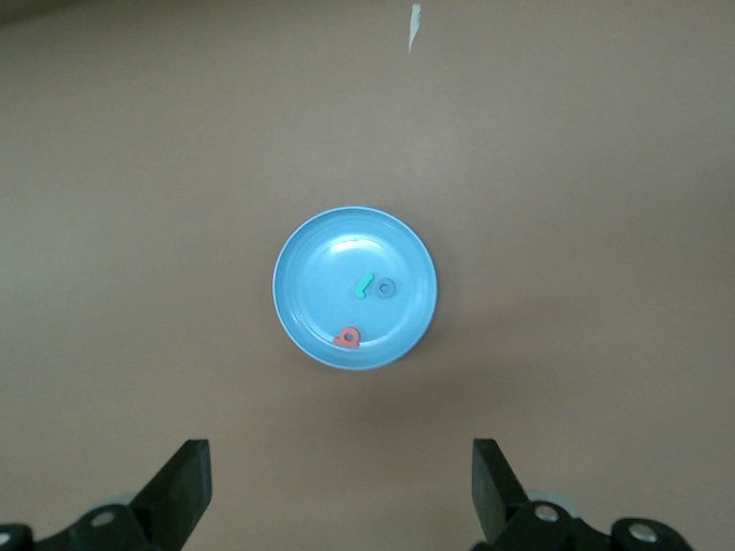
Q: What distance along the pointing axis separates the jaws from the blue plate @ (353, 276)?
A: Roughly 15.3 in
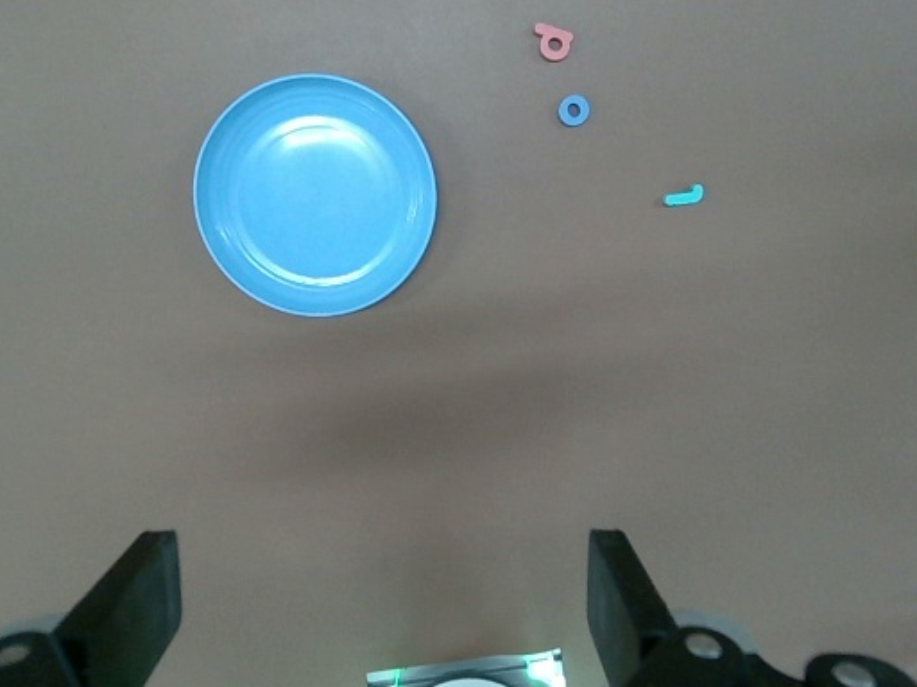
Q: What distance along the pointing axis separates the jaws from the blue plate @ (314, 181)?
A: Roughly 16.8 in
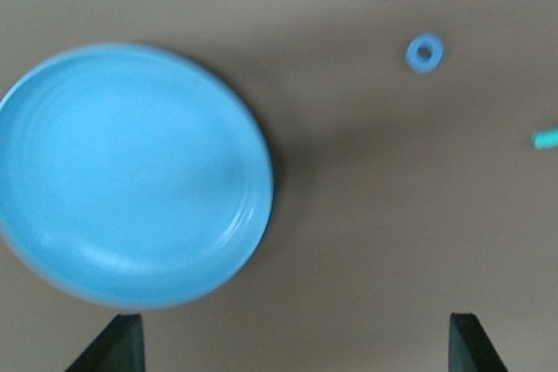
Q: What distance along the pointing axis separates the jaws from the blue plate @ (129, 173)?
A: Roughly 8.4 in
